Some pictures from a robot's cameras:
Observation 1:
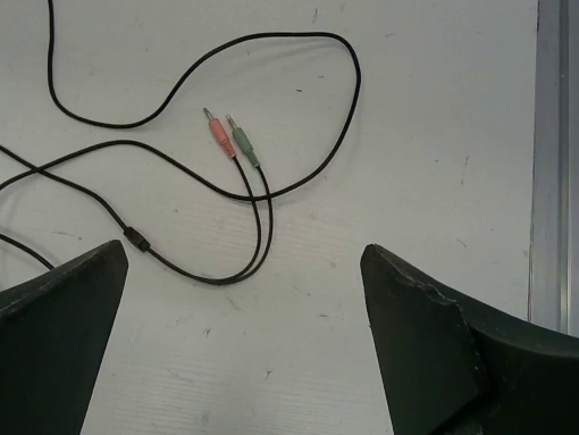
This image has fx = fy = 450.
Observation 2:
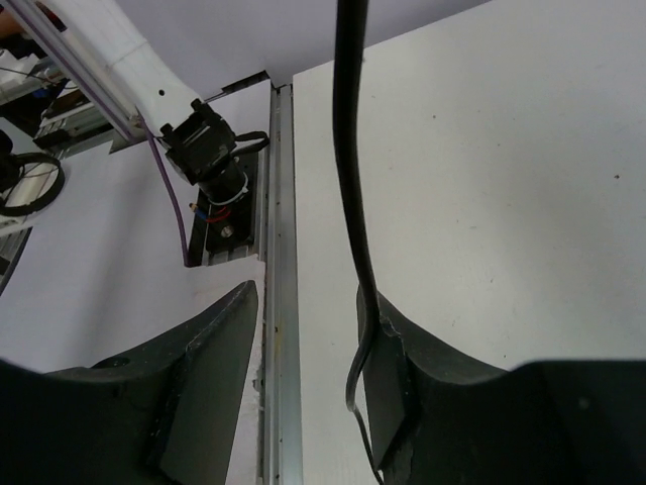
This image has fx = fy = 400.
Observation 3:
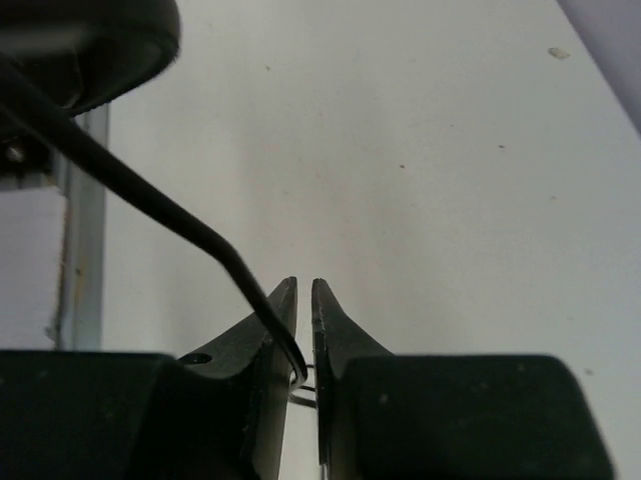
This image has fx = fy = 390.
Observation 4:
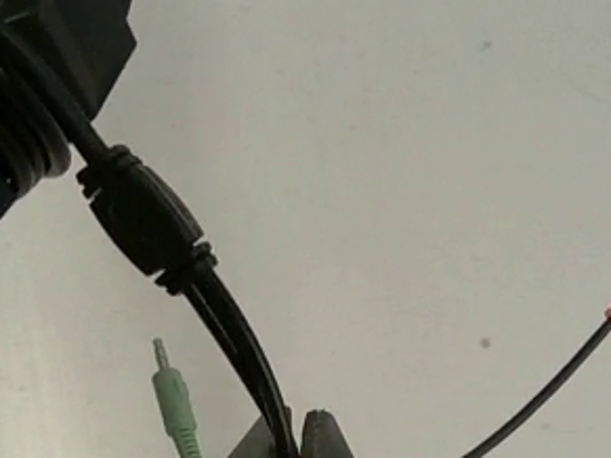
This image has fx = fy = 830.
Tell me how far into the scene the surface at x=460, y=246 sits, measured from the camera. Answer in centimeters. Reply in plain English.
Measured from the camera, the surface at x=460, y=246 is 53.8 cm away.

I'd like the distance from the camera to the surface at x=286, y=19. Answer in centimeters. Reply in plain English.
In this image, the depth of the surface at x=286, y=19 is roughly 51.5 cm.

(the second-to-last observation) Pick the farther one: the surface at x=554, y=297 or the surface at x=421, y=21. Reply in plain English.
Looking at the surface at x=554, y=297 and the surface at x=421, y=21, the one further back is the surface at x=421, y=21.

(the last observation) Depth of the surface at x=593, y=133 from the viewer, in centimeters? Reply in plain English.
The camera sees the surface at x=593, y=133 at a depth of 61.7 cm.

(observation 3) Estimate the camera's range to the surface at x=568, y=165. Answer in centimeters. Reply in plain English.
Seen from the camera, the surface at x=568, y=165 lies at a depth of 50.8 cm.

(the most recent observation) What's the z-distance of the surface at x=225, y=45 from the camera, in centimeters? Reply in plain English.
From where the picture was taken, the surface at x=225, y=45 is about 49.2 cm away.

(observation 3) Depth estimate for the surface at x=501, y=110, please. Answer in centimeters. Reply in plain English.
The depth of the surface at x=501, y=110 is 53.8 cm.

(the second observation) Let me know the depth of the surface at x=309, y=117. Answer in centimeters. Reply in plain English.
From the lens, the surface at x=309, y=117 is about 64.9 cm away.

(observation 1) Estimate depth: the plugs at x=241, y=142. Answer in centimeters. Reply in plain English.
In camera coordinates, the plugs at x=241, y=142 have a depth of 33.3 cm.

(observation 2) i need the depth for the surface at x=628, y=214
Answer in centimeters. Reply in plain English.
The distance from the camera to the surface at x=628, y=214 is 37.1 cm.

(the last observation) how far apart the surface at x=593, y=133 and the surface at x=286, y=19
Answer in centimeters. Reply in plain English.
A straight line from the surface at x=593, y=133 to the surface at x=286, y=19 would be 25.3 cm long.

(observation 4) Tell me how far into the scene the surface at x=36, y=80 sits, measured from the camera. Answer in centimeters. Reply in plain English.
The depth at the surface at x=36, y=80 is 12.4 cm.

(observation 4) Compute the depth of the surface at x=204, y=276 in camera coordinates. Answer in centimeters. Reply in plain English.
The distance between the lens and the surface at x=204, y=276 is 12.6 cm.

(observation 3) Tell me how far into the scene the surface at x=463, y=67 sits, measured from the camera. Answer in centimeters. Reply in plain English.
The picture puts the surface at x=463, y=67 at a depth of 56.6 cm.

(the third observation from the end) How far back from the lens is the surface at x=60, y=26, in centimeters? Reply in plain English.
The surface at x=60, y=26 is at a depth of 65.1 cm.

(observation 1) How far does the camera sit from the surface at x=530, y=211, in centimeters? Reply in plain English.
The distance between the lens and the surface at x=530, y=211 is 35.0 cm.

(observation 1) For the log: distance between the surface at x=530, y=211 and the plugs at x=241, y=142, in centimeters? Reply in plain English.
Straight-line distance, the surface at x=530, y=211 to the plugs at x=241, y=142: 22.7 cm.

